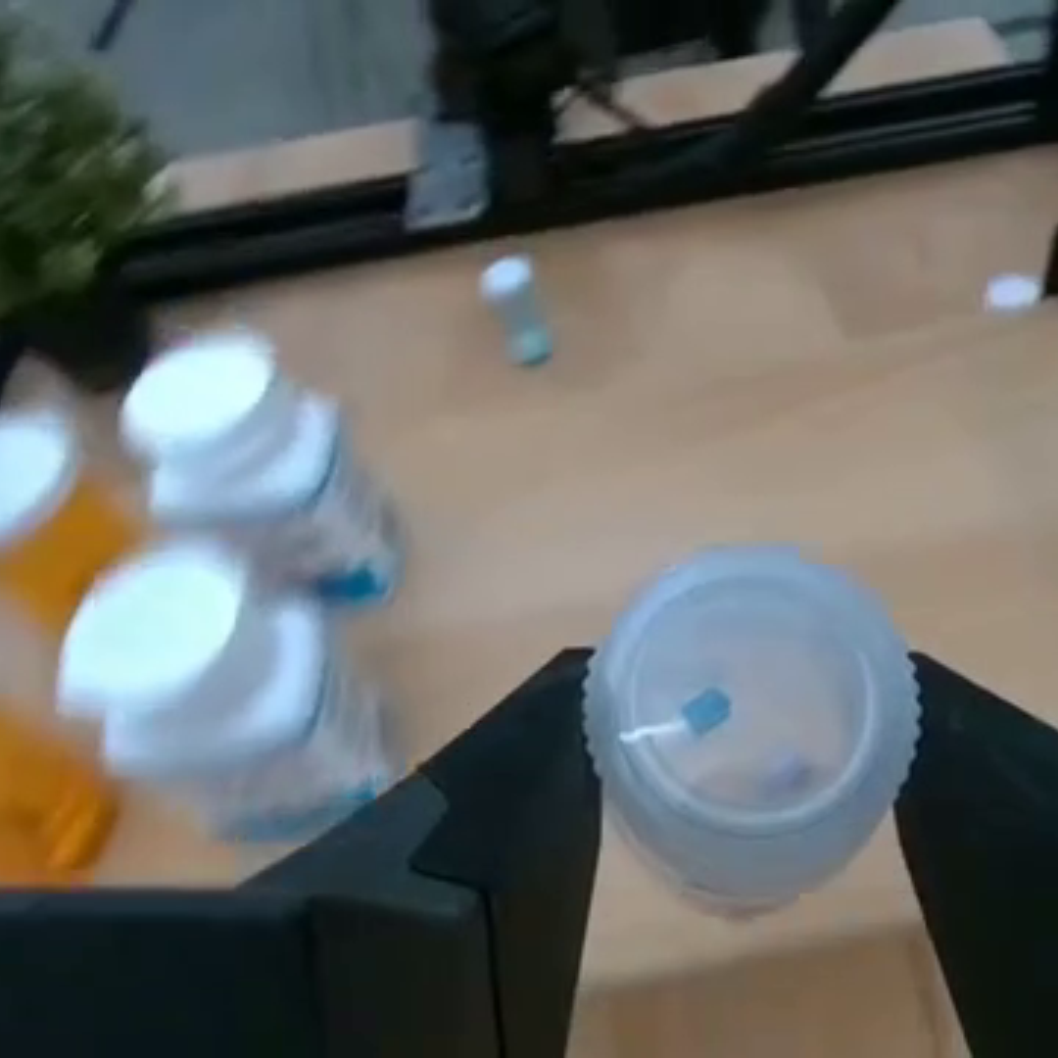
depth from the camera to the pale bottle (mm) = 90
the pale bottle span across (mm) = 33
